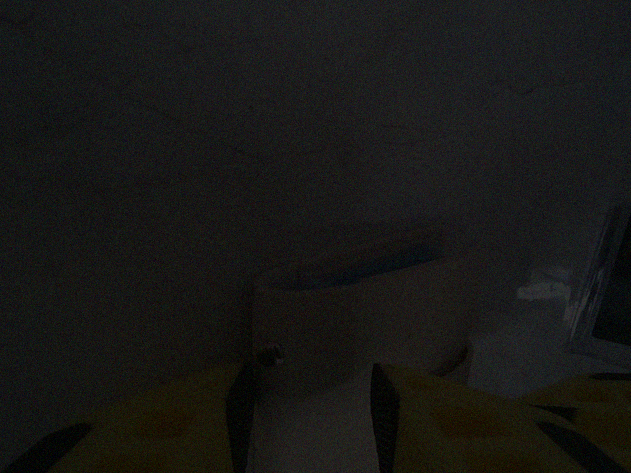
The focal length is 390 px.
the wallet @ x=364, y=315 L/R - right
